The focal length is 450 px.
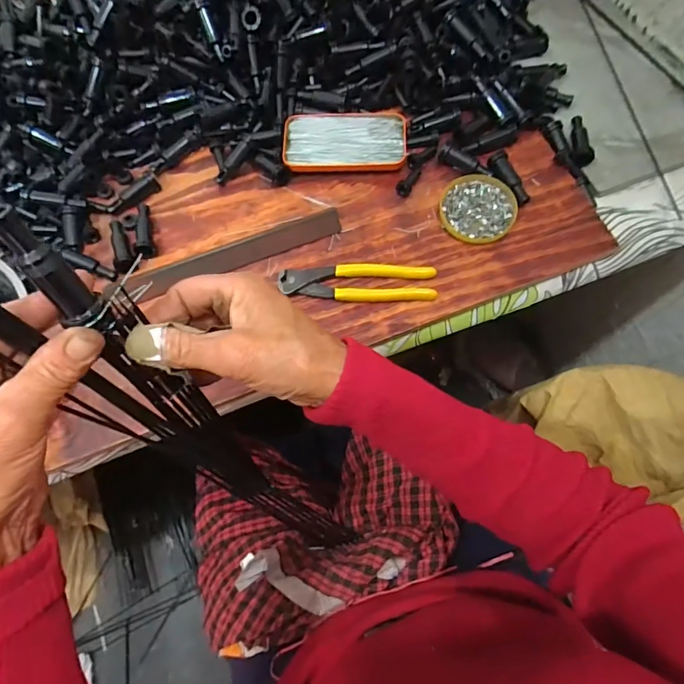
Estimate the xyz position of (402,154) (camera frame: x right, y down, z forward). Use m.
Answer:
(0.071, -0.221, 0.531)

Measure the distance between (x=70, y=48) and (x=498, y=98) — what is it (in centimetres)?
52.5

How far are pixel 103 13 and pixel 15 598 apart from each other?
63.7 cm

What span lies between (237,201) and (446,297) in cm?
27.1

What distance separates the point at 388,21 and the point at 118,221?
40.9cm

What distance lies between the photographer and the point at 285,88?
1.850ft

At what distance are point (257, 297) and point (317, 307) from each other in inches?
8.93

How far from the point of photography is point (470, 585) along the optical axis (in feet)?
1.44

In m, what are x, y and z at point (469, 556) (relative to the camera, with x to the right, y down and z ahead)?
(0.145, 0.244, 0.515)

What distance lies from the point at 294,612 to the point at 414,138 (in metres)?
0.56

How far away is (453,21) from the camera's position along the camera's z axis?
1.809 feet

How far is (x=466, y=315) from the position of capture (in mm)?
497

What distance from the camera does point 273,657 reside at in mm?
491

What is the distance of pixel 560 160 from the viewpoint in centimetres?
53.5

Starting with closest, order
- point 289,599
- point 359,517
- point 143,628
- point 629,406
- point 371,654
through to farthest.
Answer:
point 371,654 < point 289,599 < point 359,517 < point 629,406 < point 143,628

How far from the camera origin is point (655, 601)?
0.24 m

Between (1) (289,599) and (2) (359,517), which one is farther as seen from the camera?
(2) (359,517)

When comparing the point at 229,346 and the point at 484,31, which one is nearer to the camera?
the point at 229,346

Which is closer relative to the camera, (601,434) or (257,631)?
(257,631)

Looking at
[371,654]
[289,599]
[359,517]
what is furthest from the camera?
[359,517]

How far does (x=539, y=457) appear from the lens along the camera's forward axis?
0.29 metres

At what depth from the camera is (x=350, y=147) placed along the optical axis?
21.41 inches

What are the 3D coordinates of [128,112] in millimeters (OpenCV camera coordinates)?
(-261, -280, 552)
